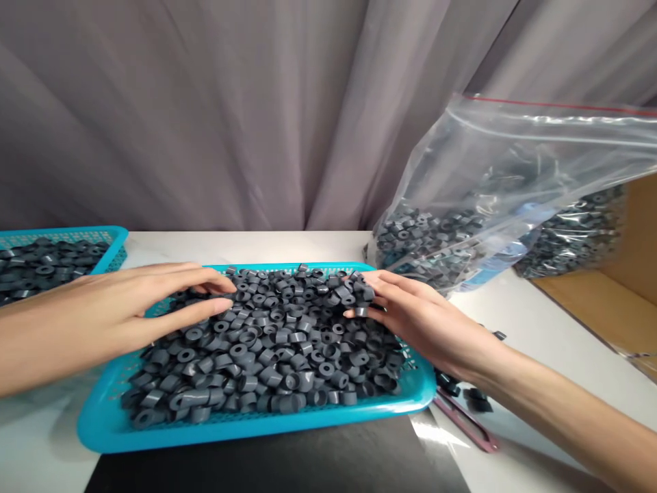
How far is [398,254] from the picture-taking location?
29.6 cm

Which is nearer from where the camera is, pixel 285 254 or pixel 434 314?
pixel 434 314

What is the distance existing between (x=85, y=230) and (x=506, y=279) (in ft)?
2.40

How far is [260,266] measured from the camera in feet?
0.97

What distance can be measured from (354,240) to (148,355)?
35.7 centimetres

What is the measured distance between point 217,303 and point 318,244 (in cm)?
27.1

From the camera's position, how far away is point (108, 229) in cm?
32.5

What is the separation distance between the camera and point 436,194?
1.349ft

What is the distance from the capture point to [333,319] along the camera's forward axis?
25.2 cm

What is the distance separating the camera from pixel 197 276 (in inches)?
6.53

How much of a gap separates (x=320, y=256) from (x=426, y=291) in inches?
8.72

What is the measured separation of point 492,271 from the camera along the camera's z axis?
329 mm

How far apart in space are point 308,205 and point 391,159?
0.18 meters

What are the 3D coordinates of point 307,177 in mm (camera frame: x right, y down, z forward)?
(-34, -148, 355)

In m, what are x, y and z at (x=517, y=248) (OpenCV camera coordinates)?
(0.263, 0.004, 0.321)

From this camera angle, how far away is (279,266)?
0.999 feet

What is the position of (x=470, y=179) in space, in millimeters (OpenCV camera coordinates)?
(251, -158, 404)

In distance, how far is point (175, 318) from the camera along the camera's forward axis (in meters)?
0.14

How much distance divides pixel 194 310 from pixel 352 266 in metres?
0.21
